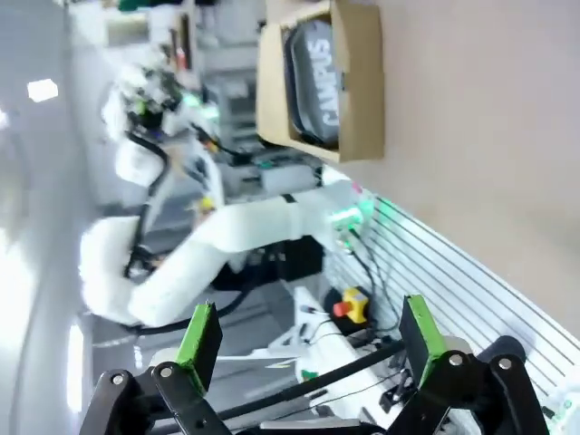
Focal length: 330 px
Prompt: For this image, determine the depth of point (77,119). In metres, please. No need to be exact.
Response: From where the picture was taken, point (77,119) is about 4.7 metres away.

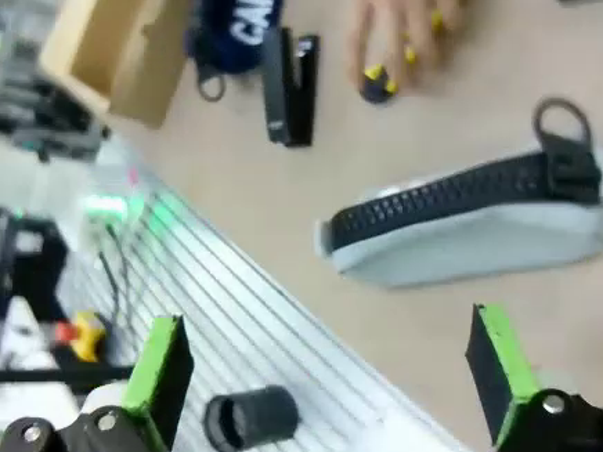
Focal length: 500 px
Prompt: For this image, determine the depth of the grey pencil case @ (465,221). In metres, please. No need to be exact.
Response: From where the picture was taken, the grey pencil case @ (465,221) is about 0.3 metres away.

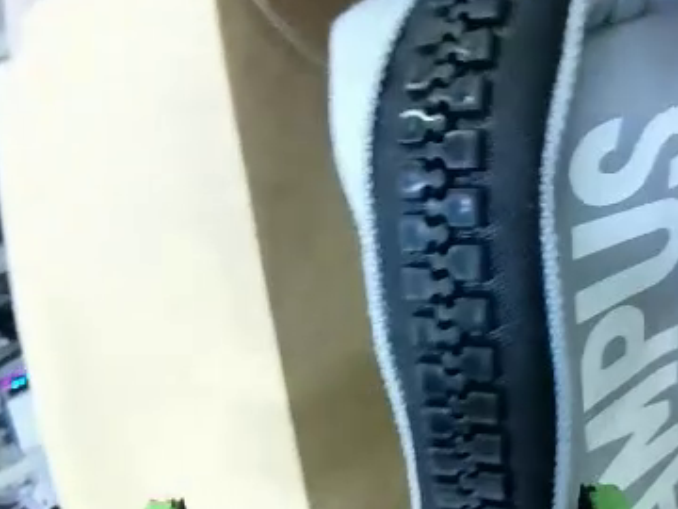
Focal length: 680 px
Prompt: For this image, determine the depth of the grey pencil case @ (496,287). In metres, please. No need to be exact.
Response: From where the picture was taken, the grey pencil case @ (496,287) is about 0.1 metres away.

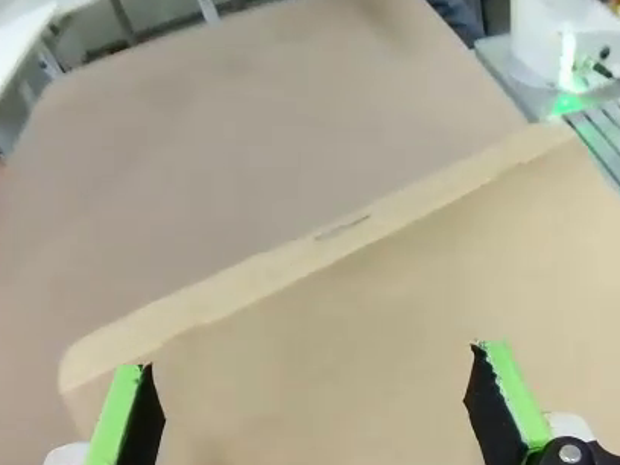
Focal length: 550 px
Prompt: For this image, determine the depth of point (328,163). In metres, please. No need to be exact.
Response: From where the picture was taken, point (328,163) is about 0.5 metres away.

